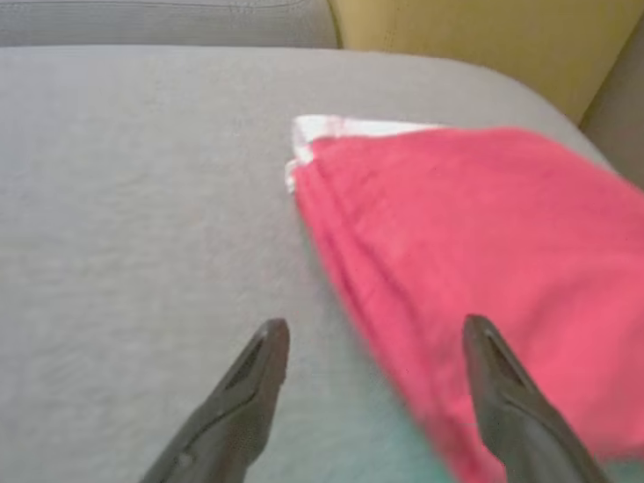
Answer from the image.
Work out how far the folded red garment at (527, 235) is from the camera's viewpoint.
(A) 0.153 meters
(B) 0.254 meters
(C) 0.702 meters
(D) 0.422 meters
A
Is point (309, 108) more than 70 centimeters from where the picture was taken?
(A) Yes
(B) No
B
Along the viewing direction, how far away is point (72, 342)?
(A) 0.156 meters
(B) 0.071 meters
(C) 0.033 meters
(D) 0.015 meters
A
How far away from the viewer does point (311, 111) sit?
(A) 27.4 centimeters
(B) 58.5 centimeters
A
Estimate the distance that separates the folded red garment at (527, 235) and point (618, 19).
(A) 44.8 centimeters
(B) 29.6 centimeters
A
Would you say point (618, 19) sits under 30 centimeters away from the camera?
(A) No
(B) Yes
A
